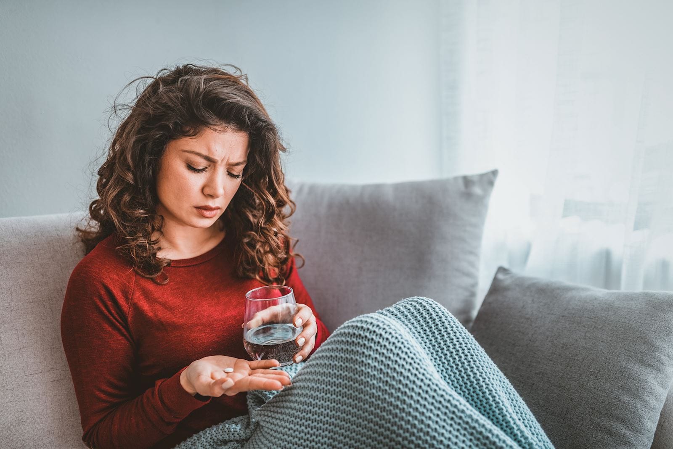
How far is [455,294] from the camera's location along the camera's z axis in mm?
1316

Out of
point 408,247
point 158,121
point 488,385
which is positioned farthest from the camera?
point 408,247

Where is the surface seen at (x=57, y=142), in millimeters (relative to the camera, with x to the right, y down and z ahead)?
(-793, -233, 1346)

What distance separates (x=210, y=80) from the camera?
102cm

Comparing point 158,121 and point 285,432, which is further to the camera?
point 158,121

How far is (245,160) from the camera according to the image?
1066 mm

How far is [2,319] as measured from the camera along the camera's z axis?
102 centimetres

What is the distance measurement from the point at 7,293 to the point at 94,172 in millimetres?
480

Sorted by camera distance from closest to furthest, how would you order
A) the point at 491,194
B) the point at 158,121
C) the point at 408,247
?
the point at 158,121, the point at 408,247, the point at 491,194

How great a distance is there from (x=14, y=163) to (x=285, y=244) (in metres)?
0.78

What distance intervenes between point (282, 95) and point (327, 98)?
6.7 inches

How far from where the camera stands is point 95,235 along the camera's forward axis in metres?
1.10

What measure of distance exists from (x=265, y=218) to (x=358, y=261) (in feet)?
0.98

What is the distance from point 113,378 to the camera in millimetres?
949

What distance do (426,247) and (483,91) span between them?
0.62m

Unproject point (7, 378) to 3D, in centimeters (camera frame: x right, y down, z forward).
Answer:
(-69, 32, 99)

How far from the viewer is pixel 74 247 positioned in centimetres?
113

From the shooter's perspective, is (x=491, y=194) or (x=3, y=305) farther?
(x=491, y=194)

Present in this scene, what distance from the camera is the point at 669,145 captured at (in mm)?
1177

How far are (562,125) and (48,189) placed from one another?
1496mm

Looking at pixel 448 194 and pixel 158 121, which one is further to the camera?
pixel 448 194

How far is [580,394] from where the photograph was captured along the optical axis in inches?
36.7

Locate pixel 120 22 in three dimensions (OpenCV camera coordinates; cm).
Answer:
(-63, -59, 138)
